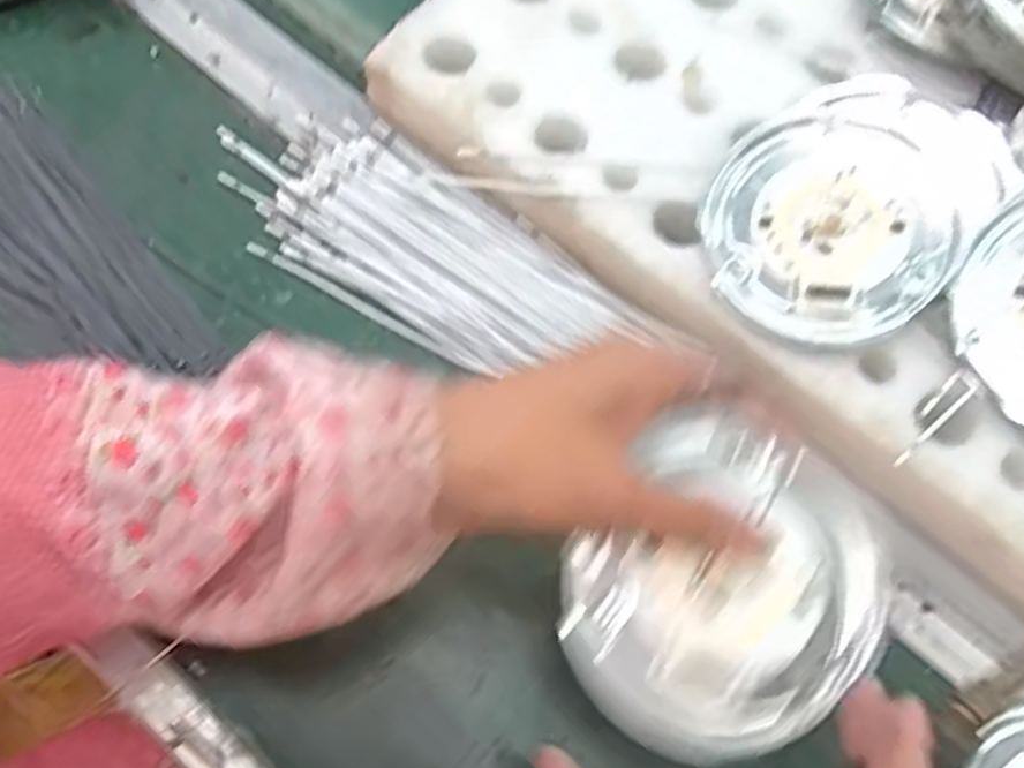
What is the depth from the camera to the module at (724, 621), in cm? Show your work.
Edges: (714, 404), (714, 766)
Physical size across the view ≈ 11.6 cm
Size in pixels = 766 - 404 = 362 px
Focal length ≈ 840 px
Distance from the camera = focal length · physical size / size in pixels = 840 · 11.6 / 362 = 26.9 cm
